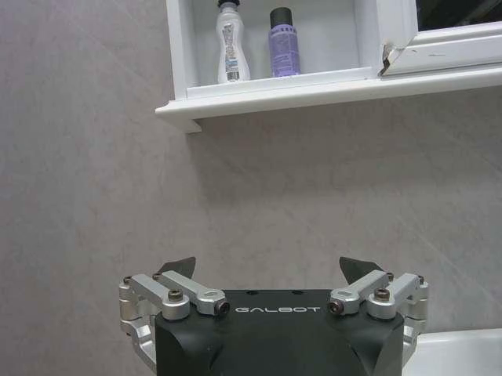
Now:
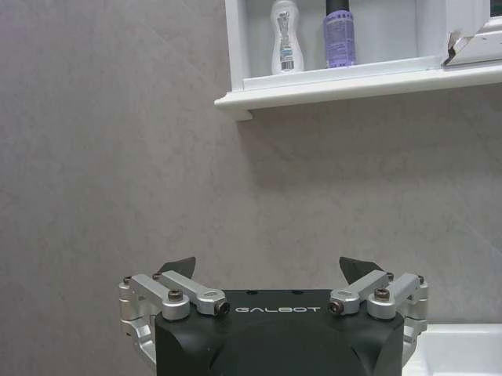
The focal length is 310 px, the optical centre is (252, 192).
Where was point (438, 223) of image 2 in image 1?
[388, 232]
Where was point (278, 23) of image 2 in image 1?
[222, 35]
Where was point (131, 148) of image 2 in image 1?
[74, 162]
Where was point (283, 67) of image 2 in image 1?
[229, 78]
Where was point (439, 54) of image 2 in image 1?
[376, 65]
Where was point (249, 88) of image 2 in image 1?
[193, 97]
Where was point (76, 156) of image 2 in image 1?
[12, 172]
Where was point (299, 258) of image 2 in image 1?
[252, 273]
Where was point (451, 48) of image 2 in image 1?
[385, 59]
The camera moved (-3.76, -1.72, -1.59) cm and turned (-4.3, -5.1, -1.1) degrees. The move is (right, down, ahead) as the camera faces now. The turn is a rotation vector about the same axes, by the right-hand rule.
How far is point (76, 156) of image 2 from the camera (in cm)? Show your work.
In image 1: (12, 172)
Lens distortion: small
With the camera's turn undone = (12, 172) rotated by (4.3, 5.1, 1.1) degrees = (52, 146)
Parallax in x = 52 - 76 = -24 px
Pixels from centre = 52 - 252 = -200 px
Depth = (focal length × move right - pixels from centre × move ahead) / parallax = (310 × (-3.76) - (-200) × (-1.59)) / (-24) = (-1165.6 - 318) / (-24) = -1483.6 / (-24) = 61.8 cm
